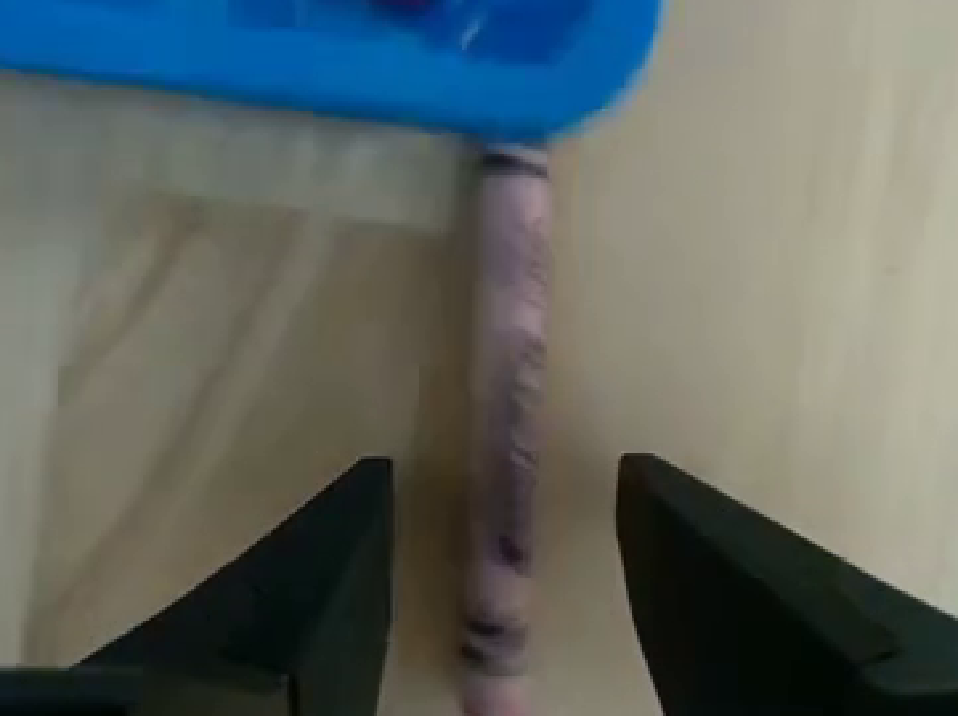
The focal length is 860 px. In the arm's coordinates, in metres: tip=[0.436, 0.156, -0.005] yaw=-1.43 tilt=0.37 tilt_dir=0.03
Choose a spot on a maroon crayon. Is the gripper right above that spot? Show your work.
Maroon crayon: pixel (508, 335)
Going straight down, the gripper lands at: (520, 485)
Offset right in the image ≈ -0.001 m
Offset up in the image ≈ 0.018 m
Image right, in the arm's axes = (cos(yaw), sin(yaw)) = (cos(-1.43), sin(-1.43)) = (0.140, -0.990)
Image up, in the arm's axes = (-sin(yaw), cos(yaw)) = (0.990, 0.140)
Move = offset right × image right + offset up × image up = -0.001 × (0.140, -0.990) + 0.018 × (0.990, 0.140) = (0.018, 0.004) m
Target = tip + move = (0.436, 0.156) + (0.018, 0.004) = (0.454, 0.160) m
Length of the move = √(0.018² + 0.004²) = 0.018 m
Lined up (within 0.02 m)? 0.018 < 0.02, so yes
